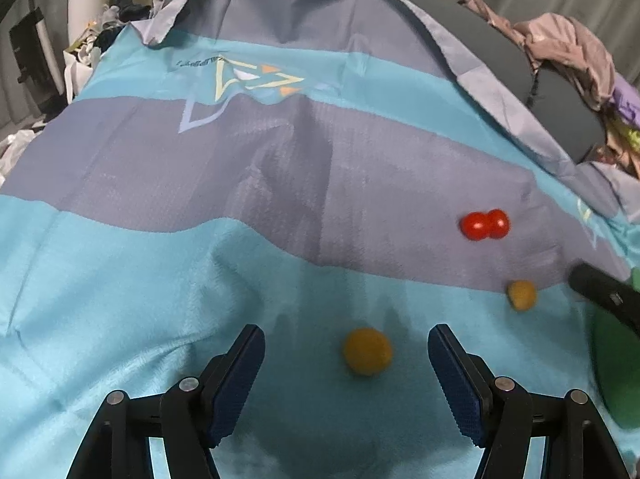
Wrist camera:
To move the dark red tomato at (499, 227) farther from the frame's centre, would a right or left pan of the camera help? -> left
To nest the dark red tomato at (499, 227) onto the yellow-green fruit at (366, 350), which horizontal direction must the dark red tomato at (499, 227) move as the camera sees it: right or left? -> left
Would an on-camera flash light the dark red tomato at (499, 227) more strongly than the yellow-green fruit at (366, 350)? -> no
